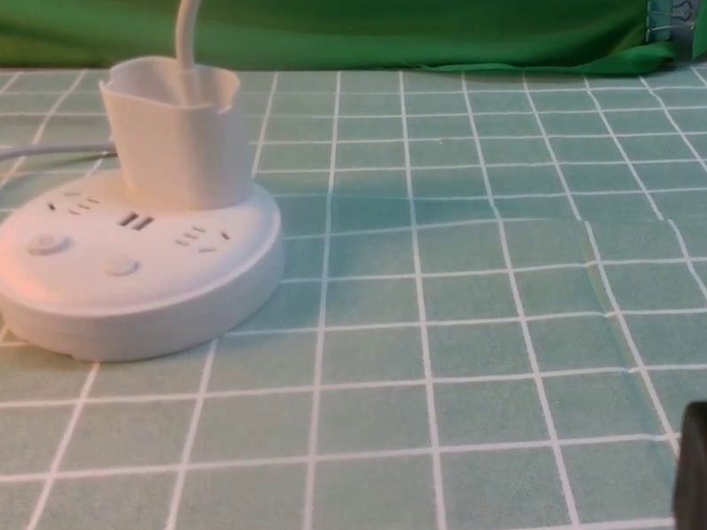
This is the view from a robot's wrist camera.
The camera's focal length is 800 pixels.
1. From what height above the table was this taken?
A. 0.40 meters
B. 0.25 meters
B.
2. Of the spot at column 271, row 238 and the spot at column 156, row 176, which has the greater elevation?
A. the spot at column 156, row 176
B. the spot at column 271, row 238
A.
